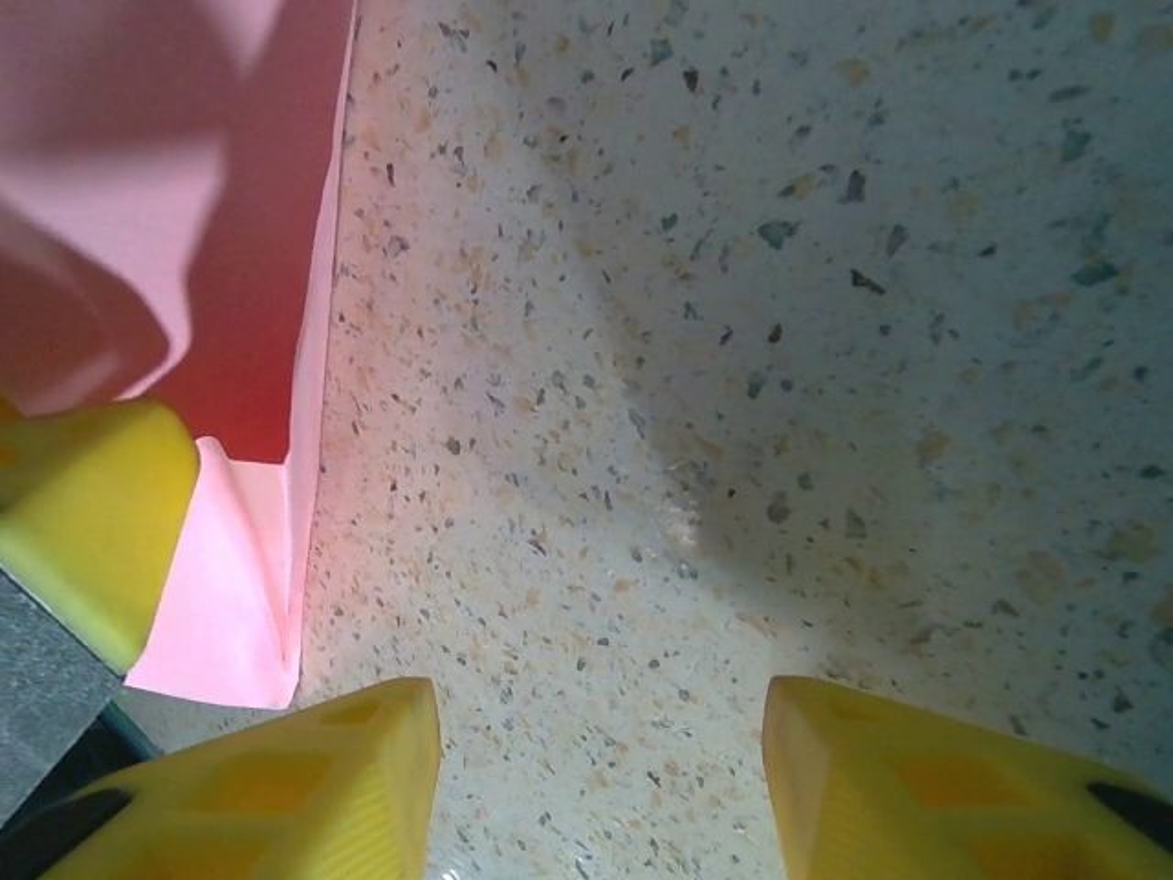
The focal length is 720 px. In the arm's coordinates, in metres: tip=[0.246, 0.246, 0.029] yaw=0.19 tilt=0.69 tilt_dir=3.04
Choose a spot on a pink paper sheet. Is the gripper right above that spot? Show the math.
Pink paper sheet: pixel (173, 129)
Where the gripper would land: (684, 645)
Offset right in the picture ≈ -0.098 m
Offset up in the picture ≈ 0.081 m
Picture right, in the arm's axes = (cos(yaw), sin(yaw)) = (cos(0.19), sin(0.19)) = (0.982, 0.189)
Picture up, in the arm's axes = (-sin(yaw), cos(yaw)) = (-0.189, 0.982)
Move = offset right · picture right + offset up · picture up = -0.098 · (0.982, 0.189) + 0.081 · (-0.189, 0.982) = (-0.112, 0.061) m
Target = tip + move = (0.246, 0.246) + (-0.112, 0.061) = (0.134, 0.307) m
Length of the move = √((-0.112)² + 0.061²) = 0.128 m
Lined up (within 0.02 m)? 0.128 ≥ 0.02, so no
